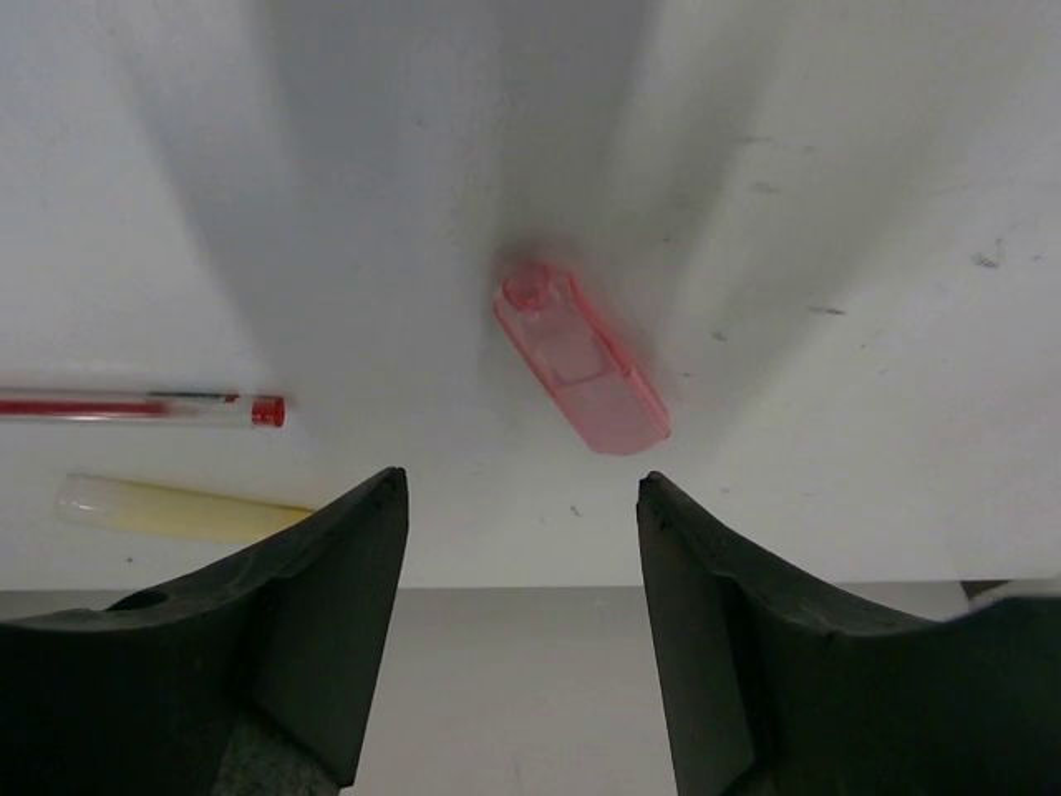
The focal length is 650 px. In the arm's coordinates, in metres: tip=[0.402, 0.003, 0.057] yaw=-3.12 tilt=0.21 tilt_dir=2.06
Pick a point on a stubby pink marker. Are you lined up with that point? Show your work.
Stubby pink marker: pixel (581, 359)
Where the gripper would land: (510, 356)
Error right in the picture ~ 0.018 m
Error up in the picture ~ 0.000 m
Picture right, in the arm's axes = (cos(yaw), sin(yaw)) = (cos(-3.12), sin(-3.12)) = (-1.000, -0.022)
Picture up, in the arm's axes = (-sin(yaw), cos(yaw)) = (0.022, -1.000)
Move = error right * picture right + error up * picture up = 0.018 * (-1.000, -0.022) + 0.000 * (0.022, -1.000) = (-0.018, 0.000) m
Goal = tip + move = (0.402, 0.003) + (-0.018, 0.000) = (0.384, 0.003) m
Distance to move = sqrt((-0.018)**2 + 0.000**2) = 0.018 m
Lined up (within 0.02 m)? 0.018 < 0.02, so yes
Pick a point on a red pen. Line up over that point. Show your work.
Red pen: pixel (141, 407)
Where the gripper would land: (510, 356)
Error right in the picture ~ -0.109 m
Error up in the picture ~ -0.027 m
Picture right, in the arm's axes = (cos(yaw), sin(yaw)) = (cos(-3.12), sin(-3.12)) = (-1.000, -0.022)
Picture up, in the arm's axes = (-sin(yaw), cos(yaw)) = (0.022, -1.000)
Move = error right * picture right + error up * picture up = -0.109 * (-1.000, -0.022) + (-0.027) * (0.022, -1.000) = (0.108, 0.029) m
Goal = tip + move = (0.402, 0.003) + (0.108, 0.029) = (0.510, 0.032) m
Distance to move = sqrt(0.108**2 + 0.029**2) = 0.112 m
Already lined up (within 0.02 m)? 0.112 >= 0.02, so no
